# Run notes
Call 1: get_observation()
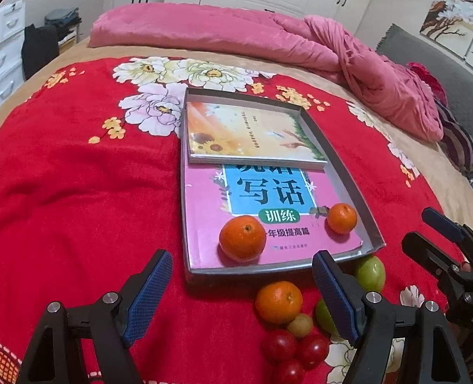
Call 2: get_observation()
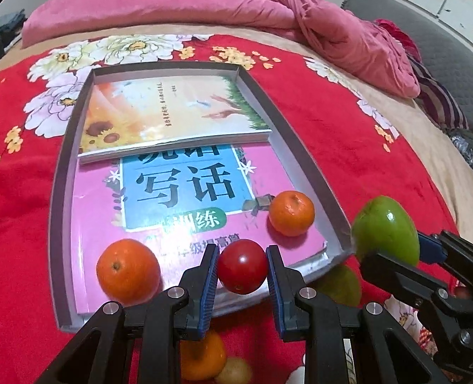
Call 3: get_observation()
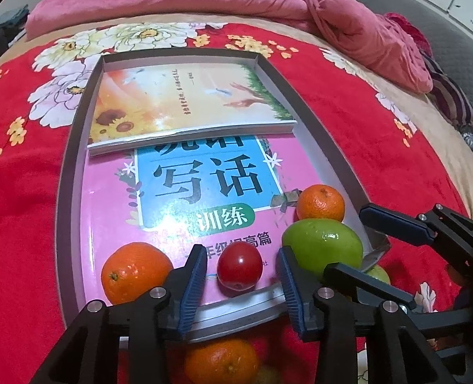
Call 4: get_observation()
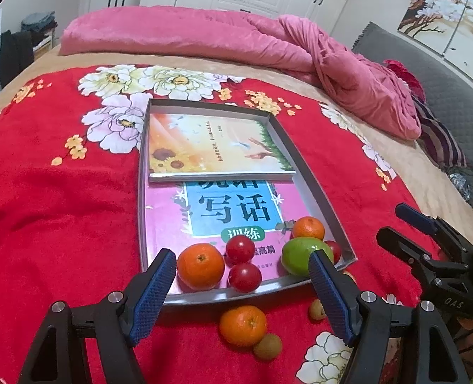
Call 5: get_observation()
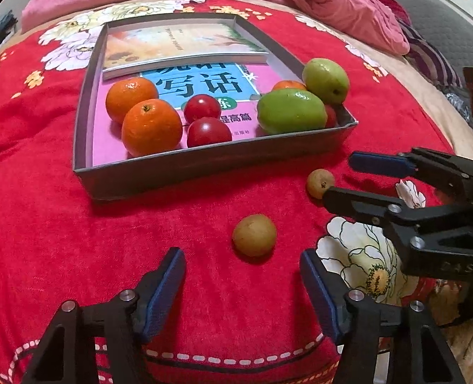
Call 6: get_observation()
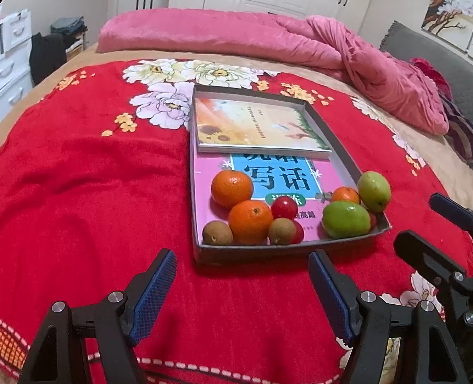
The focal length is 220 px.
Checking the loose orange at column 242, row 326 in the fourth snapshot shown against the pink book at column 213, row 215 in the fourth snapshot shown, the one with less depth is the loose orange.
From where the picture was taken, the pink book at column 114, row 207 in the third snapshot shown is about 13.9 centimetres away.
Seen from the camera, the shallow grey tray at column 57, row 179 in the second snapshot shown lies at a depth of 12.7 centimetres.
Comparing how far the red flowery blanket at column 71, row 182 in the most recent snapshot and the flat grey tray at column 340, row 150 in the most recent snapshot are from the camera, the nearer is the red flowery blanket.
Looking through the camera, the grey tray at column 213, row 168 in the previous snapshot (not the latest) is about 14.3 centimetres away.
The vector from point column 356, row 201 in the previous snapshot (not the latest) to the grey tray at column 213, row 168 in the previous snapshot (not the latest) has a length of 9.2 centimetres.
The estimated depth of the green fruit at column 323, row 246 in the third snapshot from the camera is 11.5 centimetres.
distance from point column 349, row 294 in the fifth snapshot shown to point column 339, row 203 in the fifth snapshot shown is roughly 6.3 centimetres
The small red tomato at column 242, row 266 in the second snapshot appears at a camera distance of 10.1 centimetres.
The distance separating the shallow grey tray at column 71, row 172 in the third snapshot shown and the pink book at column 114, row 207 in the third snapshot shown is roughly 4.3 centimetres.
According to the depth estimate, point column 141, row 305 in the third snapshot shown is 6.8 centimetres from the camera.
